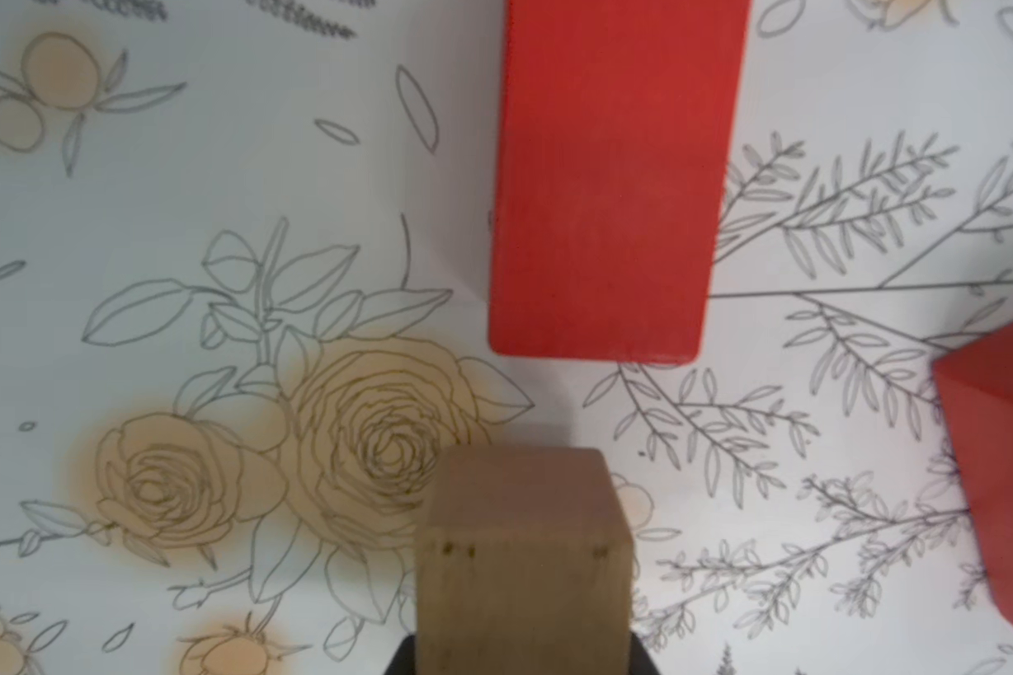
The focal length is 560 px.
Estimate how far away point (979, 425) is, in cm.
9.9
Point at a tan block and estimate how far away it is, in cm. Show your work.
Location: (511, 661)
Endpoints: (416, 643), (628, 643)
Span in the image = 628 - 416 = 212 px
Physical span ~ 2.8 cm
Distance from the camera = focal length * physical span / span in the image = 560 * 2.8 / 212 = 7.4 cm
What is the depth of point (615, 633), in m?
0.074
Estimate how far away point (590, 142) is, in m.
0.066
